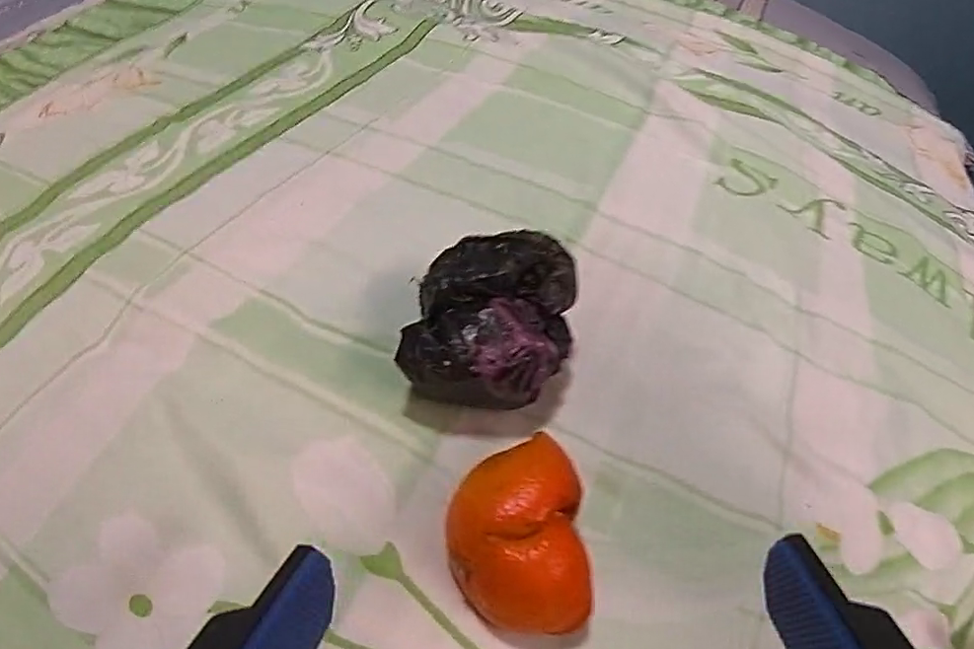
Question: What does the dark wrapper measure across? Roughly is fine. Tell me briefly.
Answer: The physical width of the dark wrapper comes out to 6 centimetres.

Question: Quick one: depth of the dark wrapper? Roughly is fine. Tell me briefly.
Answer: Seen from the camera, the dark wrapper lies at a depth of 23 centimetres.

